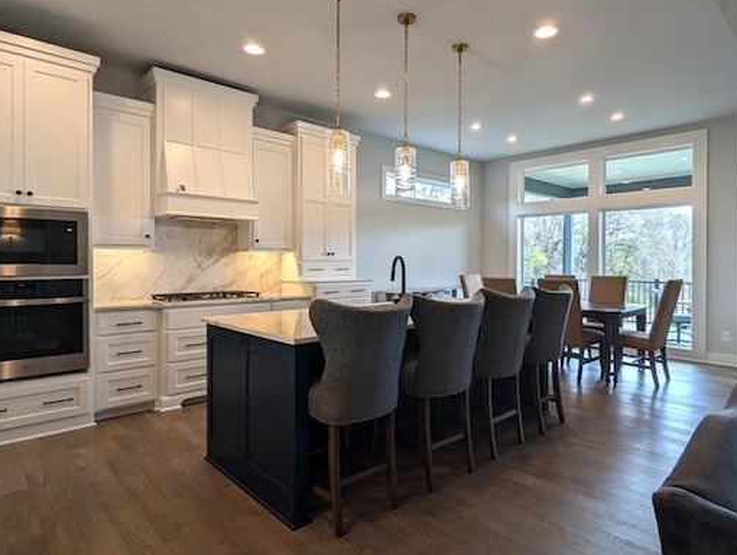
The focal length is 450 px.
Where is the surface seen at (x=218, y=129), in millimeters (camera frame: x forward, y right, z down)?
(4316, -1392, -1392)

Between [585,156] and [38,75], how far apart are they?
6.39 meters

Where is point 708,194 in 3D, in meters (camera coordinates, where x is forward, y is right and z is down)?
(5.36, 4.24, -1.04)

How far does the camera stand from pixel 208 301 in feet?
13.3

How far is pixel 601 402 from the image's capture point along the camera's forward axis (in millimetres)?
3892

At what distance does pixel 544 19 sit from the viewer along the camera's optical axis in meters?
3.05

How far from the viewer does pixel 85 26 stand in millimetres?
3403

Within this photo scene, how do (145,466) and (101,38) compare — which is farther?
(101,38)

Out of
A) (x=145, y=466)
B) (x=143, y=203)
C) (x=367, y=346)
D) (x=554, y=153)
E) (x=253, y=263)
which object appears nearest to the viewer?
(x=367, y=346)

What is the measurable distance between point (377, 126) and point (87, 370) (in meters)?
4.13

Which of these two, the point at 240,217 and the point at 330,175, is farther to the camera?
the point at 240,217

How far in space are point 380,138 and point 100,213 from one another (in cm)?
368

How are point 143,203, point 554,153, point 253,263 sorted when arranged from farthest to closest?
point 554,153, point 253,263, point 143,203

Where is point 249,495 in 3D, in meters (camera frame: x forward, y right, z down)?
(2.49, -0.63, 1.16)

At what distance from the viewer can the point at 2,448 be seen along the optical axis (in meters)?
3.18

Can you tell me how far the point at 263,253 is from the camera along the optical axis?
16.9 feet

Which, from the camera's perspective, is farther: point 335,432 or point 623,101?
point 623,101

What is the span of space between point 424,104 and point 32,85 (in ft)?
11.2

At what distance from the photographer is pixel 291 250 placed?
504cm

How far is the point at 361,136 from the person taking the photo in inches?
240

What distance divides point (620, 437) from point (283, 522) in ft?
7.77

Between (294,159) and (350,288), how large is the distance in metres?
1.54

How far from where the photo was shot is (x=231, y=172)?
4387 millimetres
